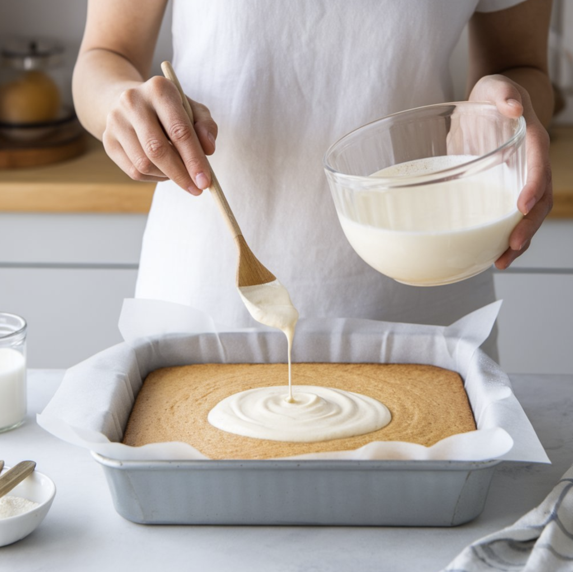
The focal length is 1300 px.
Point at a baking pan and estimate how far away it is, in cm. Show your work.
Pixel: (299, 493)
Edges: (109, 487), (484, 493)
Size in pixels = sqrt((484 - 109)^2 + (493 - 487)^2) = 375 px
Actual size ≈ 27.7 cm
Distance = focal length * actual size / size in pixels = 1300 * 27.7 / 375 = 96.0 cm
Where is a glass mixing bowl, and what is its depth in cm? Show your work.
Pixel: (431, 189)
Edges: (339, 220), (524, 157)
Size in pixels = sqrt((524 - 339)^2 + (220 - 157)^2) = 195 px
Actual size ≈ 15.1 cm
Distance = focal length * actual size / size in pixels = 1300 * 15.1 / 195 = 100.7 cm
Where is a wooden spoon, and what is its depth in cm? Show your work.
Pixel: (245, 254)
Edges: (166, 61), (256, 285)
Size in pixels = sqrt((256 - 166)^2 + (285 - 61)^2) = 241 px
Actual size ≈ 20.9 cm
Distance = focal length * actual size / size in pixels = 1300 * 20.9 / 241 = 112.7 cm
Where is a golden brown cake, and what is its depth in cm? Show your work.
Pixel: (212, 383)
Edges: (132, 412), (467, 400)
Size in pixels = sqrt((467 - 132)^2 + (412 - 400)^2) = 335 px
Actual size ≈ 29.7 cm
Distance = focal length * actual size / size in pixels = 1300 * 29.7 / 335 = 115.3 cm
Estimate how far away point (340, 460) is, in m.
0.94
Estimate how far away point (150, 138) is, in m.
1.06
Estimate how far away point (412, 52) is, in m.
1.25
